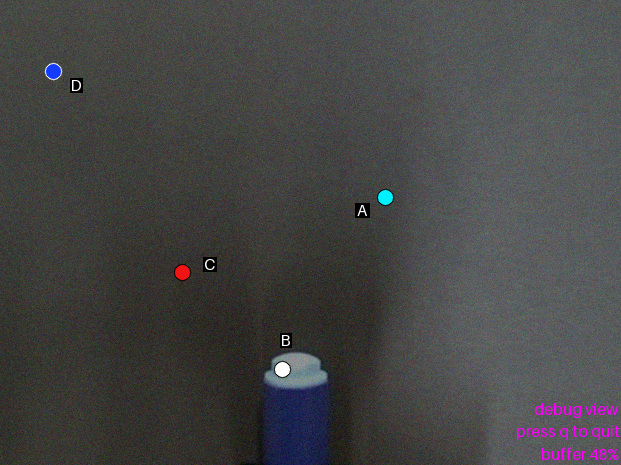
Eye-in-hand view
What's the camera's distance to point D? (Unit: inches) 6.3 inches
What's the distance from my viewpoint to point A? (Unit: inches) 6.1 inches
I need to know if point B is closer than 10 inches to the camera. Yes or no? yes
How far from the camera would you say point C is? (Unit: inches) 6.3 inches
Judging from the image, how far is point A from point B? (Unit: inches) 1.9 inches
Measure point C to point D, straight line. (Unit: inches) 2.3 inches
